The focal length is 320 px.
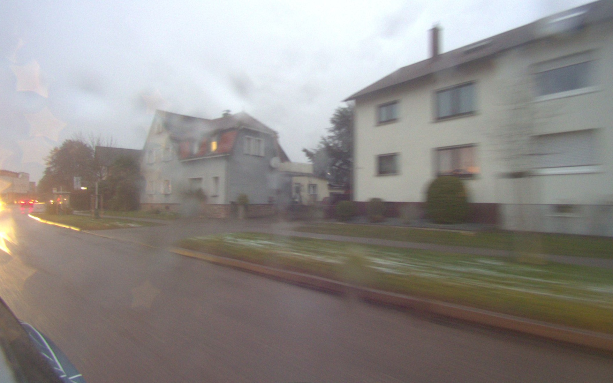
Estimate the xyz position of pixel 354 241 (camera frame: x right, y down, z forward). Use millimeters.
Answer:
(1816, 1707, 10950)

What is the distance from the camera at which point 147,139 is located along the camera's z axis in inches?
1218

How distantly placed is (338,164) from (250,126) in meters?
19.2

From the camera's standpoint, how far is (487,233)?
37.1ft

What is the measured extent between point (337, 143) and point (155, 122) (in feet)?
75.8

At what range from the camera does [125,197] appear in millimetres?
30360

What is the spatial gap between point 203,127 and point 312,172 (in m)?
10.9

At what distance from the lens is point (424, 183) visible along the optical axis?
15732 millimetres

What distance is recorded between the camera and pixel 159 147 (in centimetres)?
2954

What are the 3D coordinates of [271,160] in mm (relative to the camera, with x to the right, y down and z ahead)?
(-2490, -2371, 26186)

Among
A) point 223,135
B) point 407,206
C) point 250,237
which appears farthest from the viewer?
point 223,135

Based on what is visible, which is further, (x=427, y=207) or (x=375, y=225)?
(x=375, y=225)

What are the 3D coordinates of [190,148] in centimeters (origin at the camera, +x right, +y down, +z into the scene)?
(-914, -334, 2617)

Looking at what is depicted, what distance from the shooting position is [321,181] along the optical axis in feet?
125

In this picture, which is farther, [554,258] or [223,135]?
[223,135]

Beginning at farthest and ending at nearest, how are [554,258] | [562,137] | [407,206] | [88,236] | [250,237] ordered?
[407,206] > [88,236] > [562,137] > [250,237] > [554,258]

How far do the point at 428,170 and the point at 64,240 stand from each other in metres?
15.7

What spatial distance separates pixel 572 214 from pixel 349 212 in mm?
8654

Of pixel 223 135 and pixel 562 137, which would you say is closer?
pixel 562 137

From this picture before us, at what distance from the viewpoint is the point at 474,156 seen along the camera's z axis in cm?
1398

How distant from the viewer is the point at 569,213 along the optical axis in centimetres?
1157

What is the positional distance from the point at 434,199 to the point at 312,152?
31.1 metres

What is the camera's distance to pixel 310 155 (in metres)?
44.4
